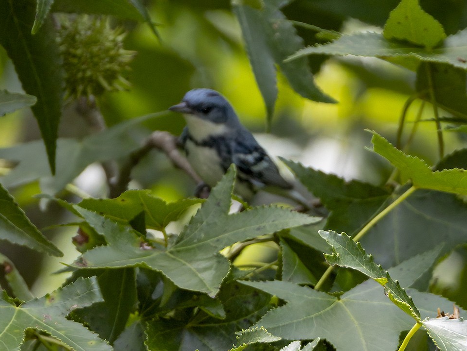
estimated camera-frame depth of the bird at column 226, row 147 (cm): 50.4
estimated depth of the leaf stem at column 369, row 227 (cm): 35.2
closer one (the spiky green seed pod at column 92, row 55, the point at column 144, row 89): spiky green seed pod at column 92, row 55
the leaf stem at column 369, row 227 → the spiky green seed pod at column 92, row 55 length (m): 0.161
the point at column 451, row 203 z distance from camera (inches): 14.8
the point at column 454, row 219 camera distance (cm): 37.2
